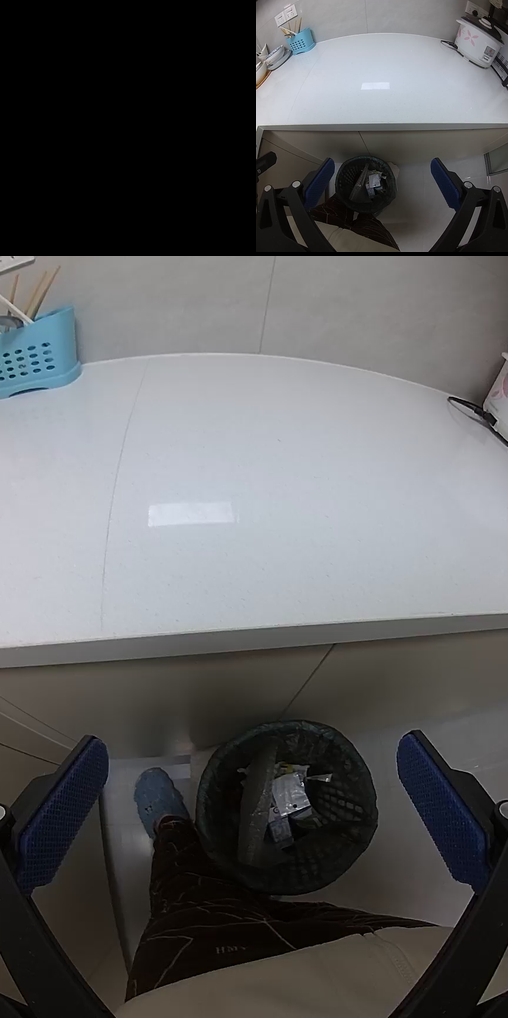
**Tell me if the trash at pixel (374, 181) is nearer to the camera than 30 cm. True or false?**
false

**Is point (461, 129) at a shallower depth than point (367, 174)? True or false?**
true

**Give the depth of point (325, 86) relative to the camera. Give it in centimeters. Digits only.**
31.8

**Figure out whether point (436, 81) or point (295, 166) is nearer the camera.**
point (436, 81)

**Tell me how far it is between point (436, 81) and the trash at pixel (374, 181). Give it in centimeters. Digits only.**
58.7

